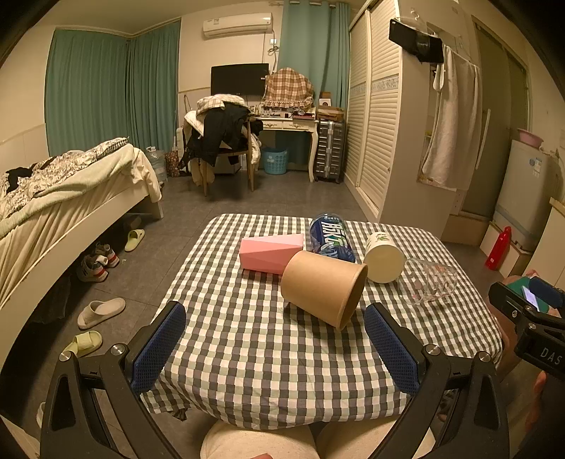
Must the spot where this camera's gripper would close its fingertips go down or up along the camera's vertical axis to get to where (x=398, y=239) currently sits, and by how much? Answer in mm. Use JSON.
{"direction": "up", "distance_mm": 41}

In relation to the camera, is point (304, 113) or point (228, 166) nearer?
point (304, 113)

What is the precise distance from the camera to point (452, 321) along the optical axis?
0.803 ft

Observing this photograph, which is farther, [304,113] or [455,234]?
[304,113]

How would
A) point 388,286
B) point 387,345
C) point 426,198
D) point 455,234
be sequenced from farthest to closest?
point 455,234, point 426,198, point 388,286, point 387,345

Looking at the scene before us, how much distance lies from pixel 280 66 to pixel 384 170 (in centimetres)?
188.9

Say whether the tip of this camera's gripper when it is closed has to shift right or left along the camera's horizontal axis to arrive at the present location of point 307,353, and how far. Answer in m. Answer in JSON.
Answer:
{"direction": "right", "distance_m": 0.038}

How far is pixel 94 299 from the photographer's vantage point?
83.5 centimetres

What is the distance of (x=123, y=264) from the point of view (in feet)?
3.579

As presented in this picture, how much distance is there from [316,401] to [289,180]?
2371 mm

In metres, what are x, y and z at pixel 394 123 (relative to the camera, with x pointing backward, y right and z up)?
(-1.101, 0.785, 0.771)

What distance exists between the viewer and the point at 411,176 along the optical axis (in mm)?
1140

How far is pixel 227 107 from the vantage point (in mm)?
1388

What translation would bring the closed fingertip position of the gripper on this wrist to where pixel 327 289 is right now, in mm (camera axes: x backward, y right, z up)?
(-98, 58, -17)

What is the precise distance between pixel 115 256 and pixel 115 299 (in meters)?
0.357

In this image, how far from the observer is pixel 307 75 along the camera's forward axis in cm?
202.8

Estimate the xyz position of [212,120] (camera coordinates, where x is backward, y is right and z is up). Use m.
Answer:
(-1.381, -0.458, 0.902)

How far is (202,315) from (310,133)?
8.020ft

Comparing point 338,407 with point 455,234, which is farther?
point 455,234

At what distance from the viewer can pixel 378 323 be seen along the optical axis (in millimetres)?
92

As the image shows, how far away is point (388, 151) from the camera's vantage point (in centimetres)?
125.2

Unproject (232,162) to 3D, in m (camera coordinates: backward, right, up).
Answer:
(-2.294, -0.461, 0.892)

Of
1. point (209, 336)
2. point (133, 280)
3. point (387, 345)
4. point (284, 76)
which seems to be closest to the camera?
point (387, 345)

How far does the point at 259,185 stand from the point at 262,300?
203.5cm

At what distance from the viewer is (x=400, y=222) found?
1.325m

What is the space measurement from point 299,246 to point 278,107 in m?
2.373

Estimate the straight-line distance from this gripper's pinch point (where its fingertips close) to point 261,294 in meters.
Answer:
0.181
